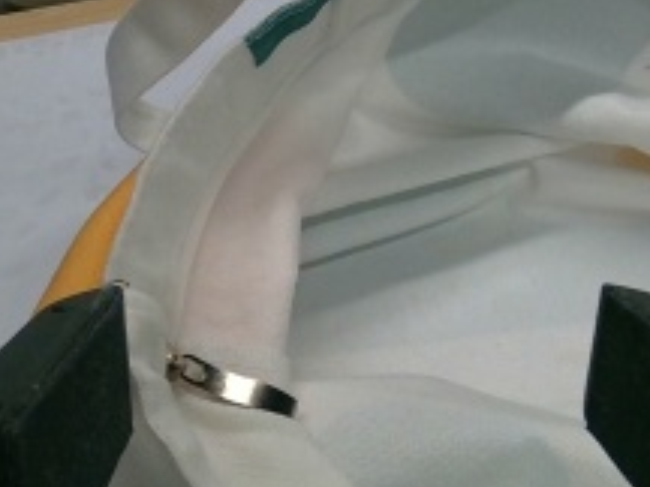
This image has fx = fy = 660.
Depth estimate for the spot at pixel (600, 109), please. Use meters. Roughly 0.25 meters from the viewpoint.
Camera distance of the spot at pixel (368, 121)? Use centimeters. Maybe 26 centimeters.
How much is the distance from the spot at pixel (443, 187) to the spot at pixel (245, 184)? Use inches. approx 4 inches
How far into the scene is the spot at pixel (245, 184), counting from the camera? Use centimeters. Somewhere near 19 centimeters.
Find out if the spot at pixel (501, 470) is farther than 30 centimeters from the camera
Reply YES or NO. NO
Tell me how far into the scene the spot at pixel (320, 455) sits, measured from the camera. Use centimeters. It's 16 centimeters away.
